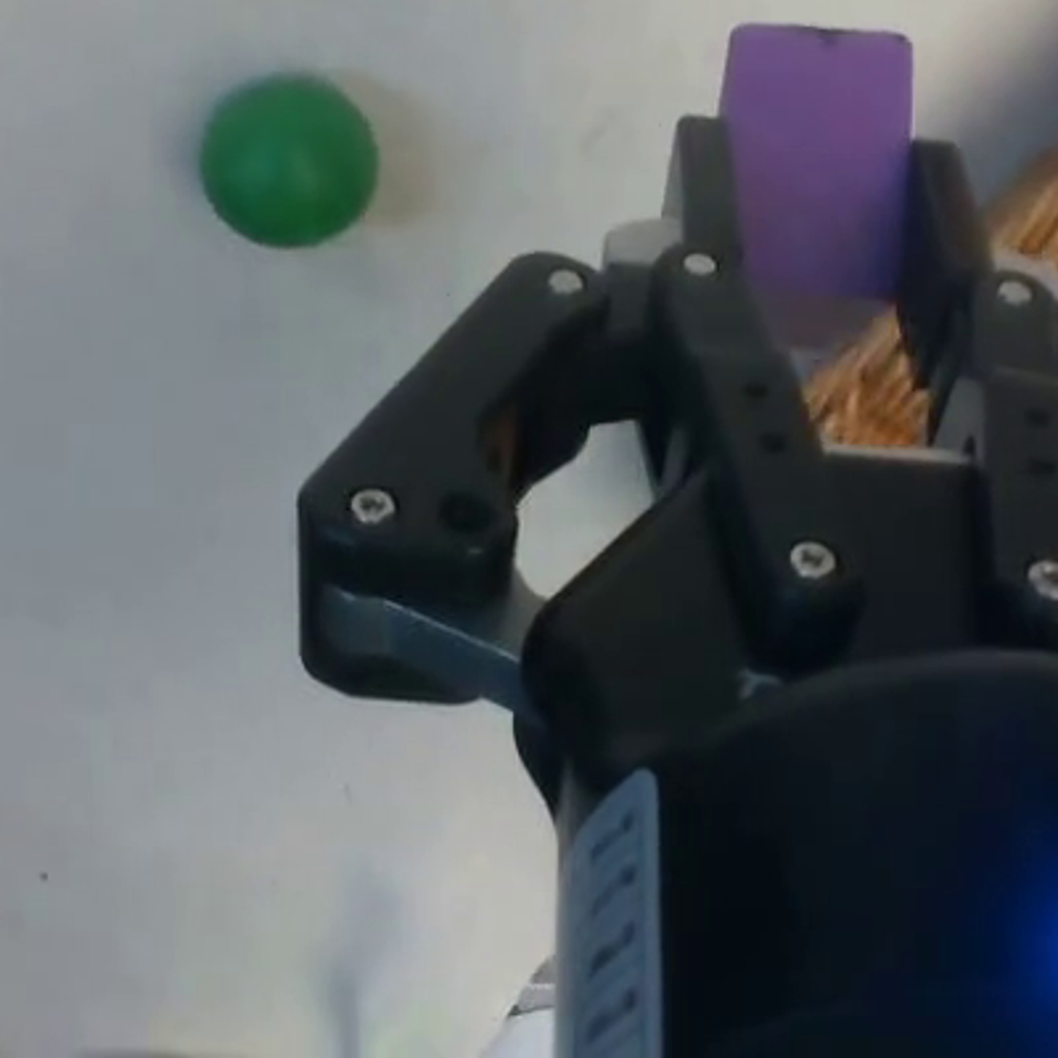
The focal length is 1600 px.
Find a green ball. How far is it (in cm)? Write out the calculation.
Location: (292, 146)
Edges: (202, 161), (376, 161)
Size in pixels = 376 - 202 = 174 px
Physical size ~ 4.3 cm
Distance from the camera = focal length * physical size / size in pixels = 1600 * 4.3 / 174 = 39.5 cm
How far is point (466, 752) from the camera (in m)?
0.590
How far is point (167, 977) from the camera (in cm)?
68.0
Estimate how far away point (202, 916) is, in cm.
65.2
